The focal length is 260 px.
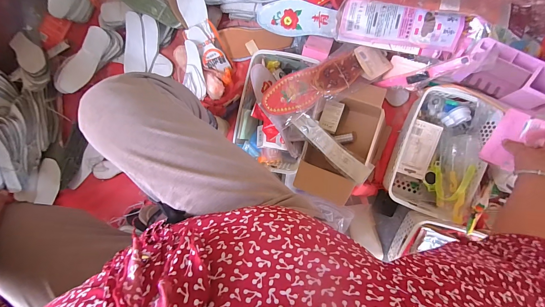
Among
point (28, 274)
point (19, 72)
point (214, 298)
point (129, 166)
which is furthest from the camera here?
point (19, 72)

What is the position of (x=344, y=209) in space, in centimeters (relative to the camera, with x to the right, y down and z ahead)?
(19.4, 14.9, 69.0)

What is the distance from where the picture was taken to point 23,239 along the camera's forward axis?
0.44m

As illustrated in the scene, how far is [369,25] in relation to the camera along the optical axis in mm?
633

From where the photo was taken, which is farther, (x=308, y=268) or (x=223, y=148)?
(x=223, y=148)

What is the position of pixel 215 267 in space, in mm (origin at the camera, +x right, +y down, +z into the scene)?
(-45, 91, 206)

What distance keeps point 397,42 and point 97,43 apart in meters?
0.83

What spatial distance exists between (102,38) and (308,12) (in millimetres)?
587

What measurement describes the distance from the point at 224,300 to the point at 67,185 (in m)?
0.90

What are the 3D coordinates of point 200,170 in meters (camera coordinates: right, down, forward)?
(-0.092, 0.022, 0.328)

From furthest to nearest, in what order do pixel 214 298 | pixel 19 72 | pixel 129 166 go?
pixel 19 72, pixel 129 166, pixel 214 298

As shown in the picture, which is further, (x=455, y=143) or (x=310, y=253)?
(x=455, y=143)

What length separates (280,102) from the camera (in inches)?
24.44

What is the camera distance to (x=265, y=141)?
25.04 inches

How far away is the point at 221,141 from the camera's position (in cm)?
36.6

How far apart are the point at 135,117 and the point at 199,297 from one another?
0.22m

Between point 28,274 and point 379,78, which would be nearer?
point 28,274

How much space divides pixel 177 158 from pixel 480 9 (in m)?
0.69

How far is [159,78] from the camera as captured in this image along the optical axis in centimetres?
37.3

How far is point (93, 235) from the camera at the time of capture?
559 mm

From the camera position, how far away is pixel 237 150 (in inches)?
14.82

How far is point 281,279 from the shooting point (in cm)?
19.9

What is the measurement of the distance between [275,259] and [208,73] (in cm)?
65.2
